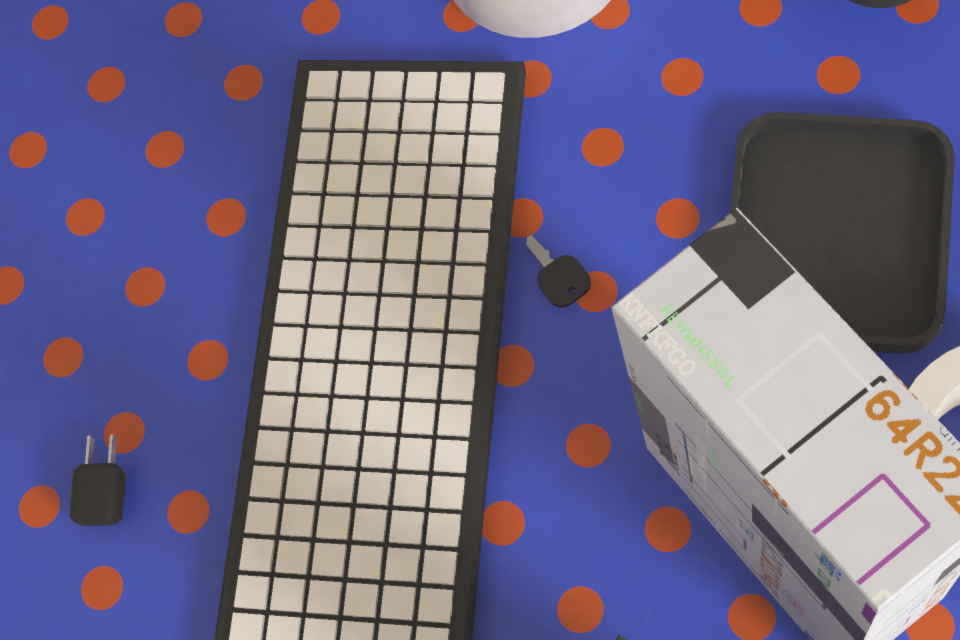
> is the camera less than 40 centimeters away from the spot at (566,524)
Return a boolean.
False
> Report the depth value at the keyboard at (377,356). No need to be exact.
Looks like 83 centimeters.
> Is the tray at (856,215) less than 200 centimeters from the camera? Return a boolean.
True
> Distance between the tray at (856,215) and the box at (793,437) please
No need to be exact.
Around 28 centimeters, point to point.
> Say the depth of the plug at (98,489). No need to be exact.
Depth: 83 centimeters.
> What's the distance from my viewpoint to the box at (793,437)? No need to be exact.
Depth: 58 centimeters.
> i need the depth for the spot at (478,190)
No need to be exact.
About 85 centimeters from the camera.
